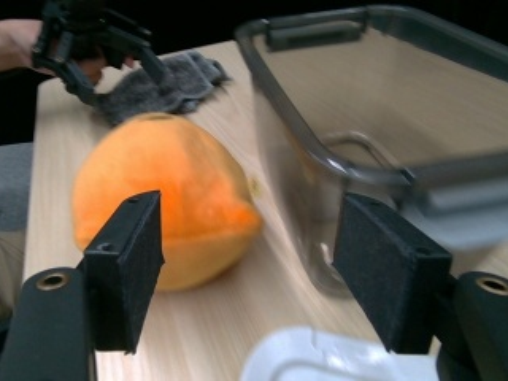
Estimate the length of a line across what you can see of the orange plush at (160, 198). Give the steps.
Actual span ≈ 12.3 cm
Edges: (85, 159), (250, 245)
Apparent span = √((250 - 85)² + (245 - 159)²) = 186 px
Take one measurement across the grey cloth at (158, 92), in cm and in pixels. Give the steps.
Actual span ≈ 17.5 cm
Edges: (103, 114), (222, 67)
Apparent span = √((222 - 103)² + (114 - 67)²) = 128 px
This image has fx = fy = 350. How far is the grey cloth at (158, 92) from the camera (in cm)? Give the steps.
Depth = focal length · actual span / apparent span = 350 · 17.5 / 128 = 47.9 cm
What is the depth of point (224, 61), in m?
0.583
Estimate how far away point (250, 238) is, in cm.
21.5
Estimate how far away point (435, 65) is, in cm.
28.0
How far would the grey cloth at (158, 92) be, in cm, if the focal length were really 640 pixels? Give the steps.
Depth = focal length · actual span / apparent span = 640 · 17.5 / 128 = 87.5 cm
